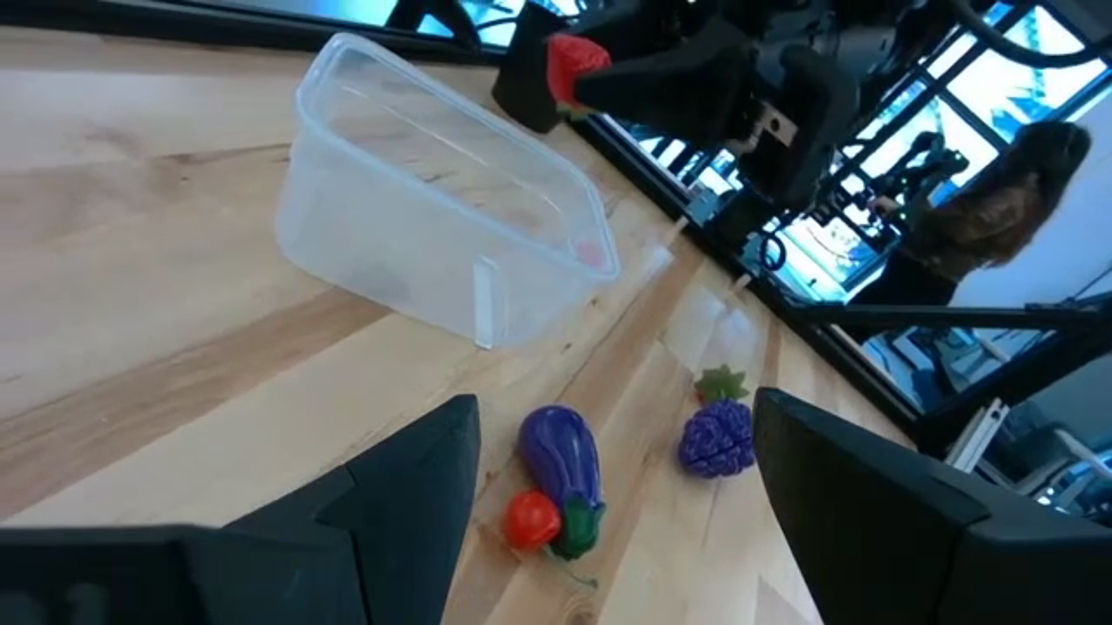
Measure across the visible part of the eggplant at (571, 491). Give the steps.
True size: about 7.0 cm
Opposite edges: (543, 409), (591, 547)
Apparent size = sqrt((591 - 543)^2 + (547 - 409)^2) = 146 px
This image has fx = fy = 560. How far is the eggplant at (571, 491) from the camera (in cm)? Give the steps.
Depth = focal length * true size / apparent size = 560 * 7.0 / 146 = 26.8 cm
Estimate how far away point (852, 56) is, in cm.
29.5
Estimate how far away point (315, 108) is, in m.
0.24
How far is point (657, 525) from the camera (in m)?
0.32
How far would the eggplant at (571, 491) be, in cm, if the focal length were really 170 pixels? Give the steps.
Depth = focal length * true size / apparent size = 170 * 7.0 / 146 = 8.2 cm
